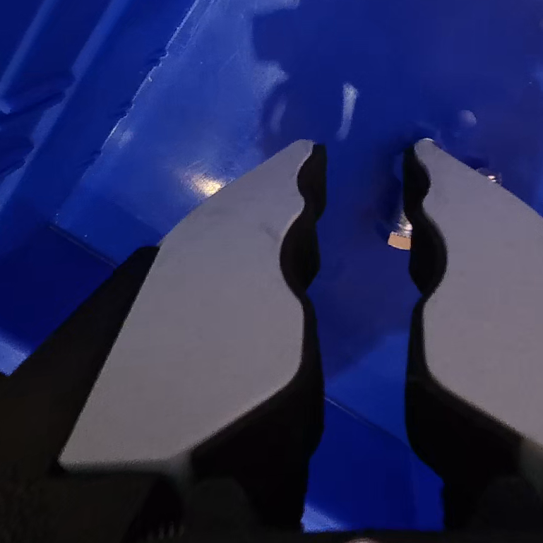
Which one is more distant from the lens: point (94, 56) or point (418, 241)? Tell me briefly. Looks like point (94, 56).
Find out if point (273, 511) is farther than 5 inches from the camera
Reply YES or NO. YES
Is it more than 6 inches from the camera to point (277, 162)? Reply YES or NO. NO
